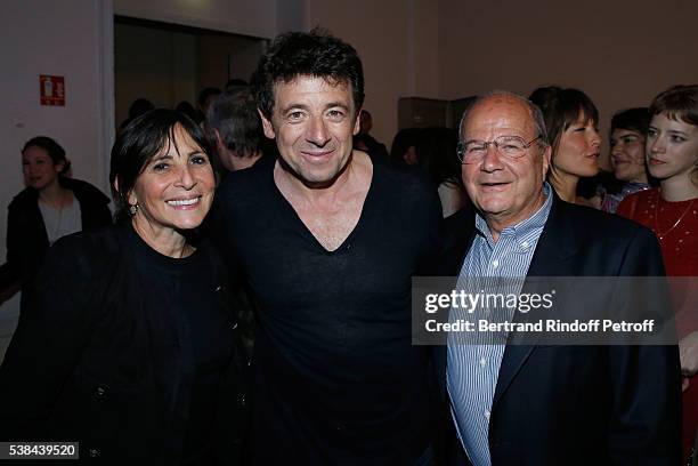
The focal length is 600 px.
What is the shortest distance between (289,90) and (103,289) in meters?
0.81

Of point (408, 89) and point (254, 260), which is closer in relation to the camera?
point (254, 260)

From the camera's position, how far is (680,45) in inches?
254

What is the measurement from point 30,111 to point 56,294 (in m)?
4.43

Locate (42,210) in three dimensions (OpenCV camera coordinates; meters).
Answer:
(-2.22, -0.16, 4.34)

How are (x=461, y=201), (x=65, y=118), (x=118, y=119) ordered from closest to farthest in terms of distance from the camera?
1. (x=461, y=201)
2. (x=65, y=118)
3. (x=118, y=119)

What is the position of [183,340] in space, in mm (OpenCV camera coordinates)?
(-497, 323, 1790)

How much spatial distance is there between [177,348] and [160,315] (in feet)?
0.36

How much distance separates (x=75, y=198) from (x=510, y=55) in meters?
5.93

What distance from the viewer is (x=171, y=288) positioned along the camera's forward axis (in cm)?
181

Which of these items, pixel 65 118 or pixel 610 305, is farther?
pixel 65 118

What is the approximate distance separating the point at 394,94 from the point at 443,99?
91cm

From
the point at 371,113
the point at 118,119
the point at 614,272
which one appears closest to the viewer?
the point at 614,272

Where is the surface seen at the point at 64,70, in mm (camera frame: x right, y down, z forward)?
(-2610, -1491, 5484)

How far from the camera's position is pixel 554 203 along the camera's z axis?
1795 millimetres

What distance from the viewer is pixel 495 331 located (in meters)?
1.70

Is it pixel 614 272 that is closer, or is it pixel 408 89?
pixel 614 272

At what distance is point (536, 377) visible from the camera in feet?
5.23

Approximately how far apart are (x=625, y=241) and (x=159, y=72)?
10.4 meters

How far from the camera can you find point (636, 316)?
1.58m

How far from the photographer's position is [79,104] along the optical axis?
18.4 feet

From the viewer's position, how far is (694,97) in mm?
2434

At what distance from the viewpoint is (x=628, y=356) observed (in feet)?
5.18
